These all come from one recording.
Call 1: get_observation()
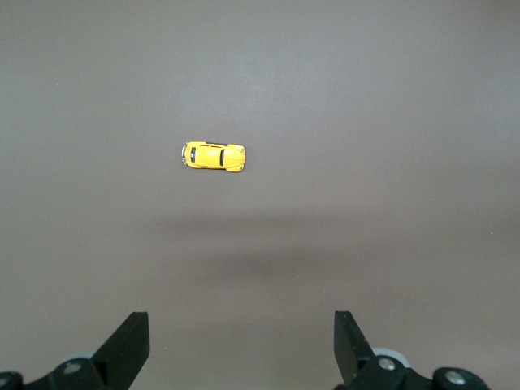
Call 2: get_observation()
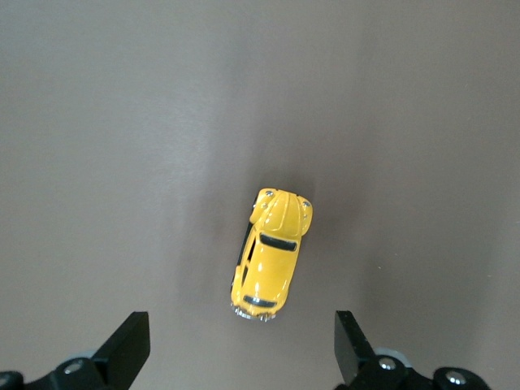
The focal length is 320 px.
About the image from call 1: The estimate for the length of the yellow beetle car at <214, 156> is one hundred fourteen millimetres.
